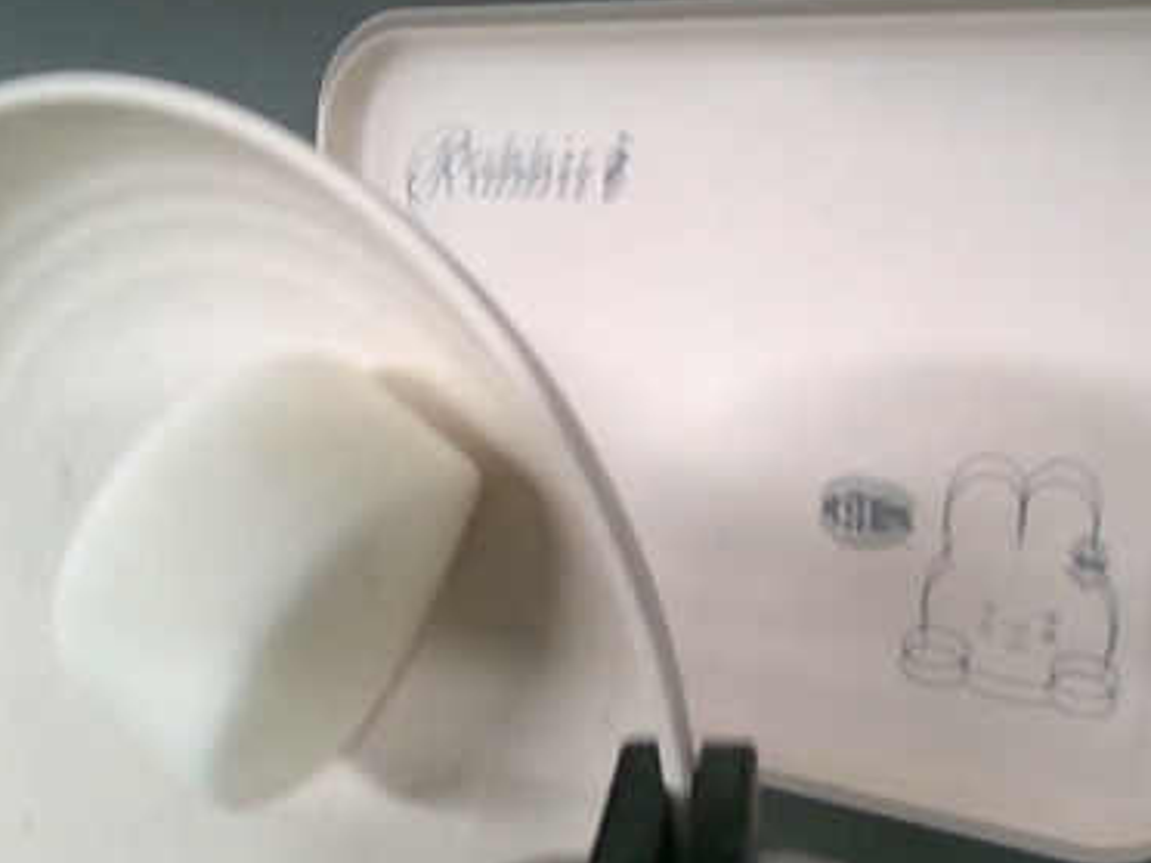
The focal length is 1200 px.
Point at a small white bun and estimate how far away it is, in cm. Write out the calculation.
Position in the image: (255, 564)
Edge pixels: (132, 724), (402, 401)
Size in the image = sqrt((402 - 132)^2 + (724 - 401)^2) = 421 px
True size: about 5.2 cm
Distance = focal length * true size / size in the image = 1200 * 5.2 / 421 = 14.8 cm
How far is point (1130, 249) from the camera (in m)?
0.30
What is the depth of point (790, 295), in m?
0.34
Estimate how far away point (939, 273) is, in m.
0.33
